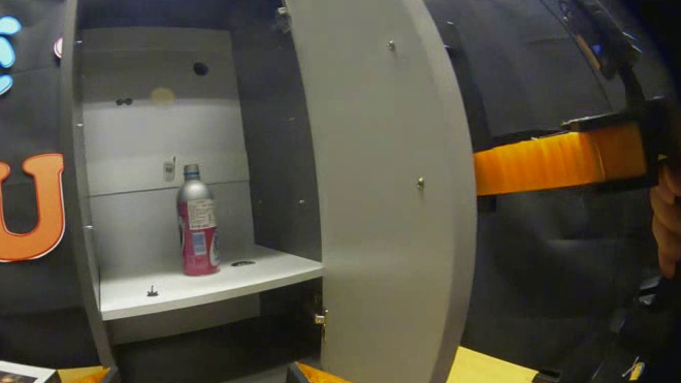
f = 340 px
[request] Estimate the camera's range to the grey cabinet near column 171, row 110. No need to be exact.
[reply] Roughly 60 centimeters
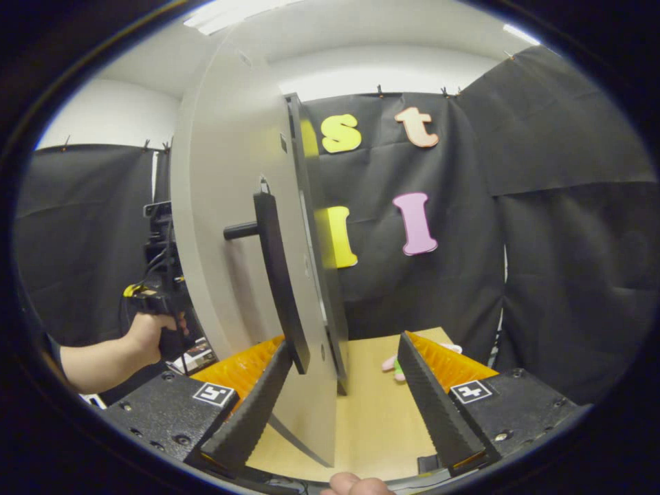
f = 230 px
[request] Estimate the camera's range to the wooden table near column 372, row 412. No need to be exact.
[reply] Roughly 39 centimeters
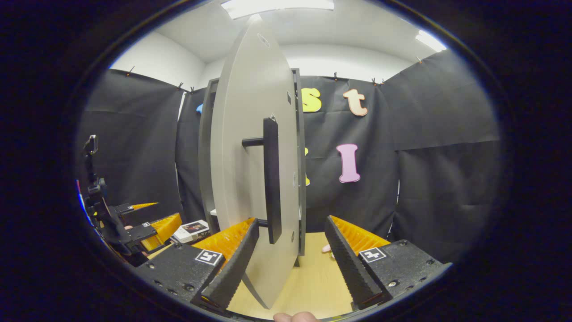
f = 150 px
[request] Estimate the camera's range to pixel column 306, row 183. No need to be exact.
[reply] Roughly 98 centimeters
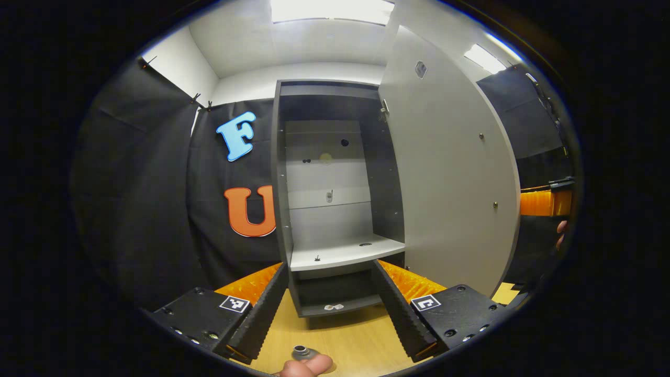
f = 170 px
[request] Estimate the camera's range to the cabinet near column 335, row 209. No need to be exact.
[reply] Roughly 67 centimeters
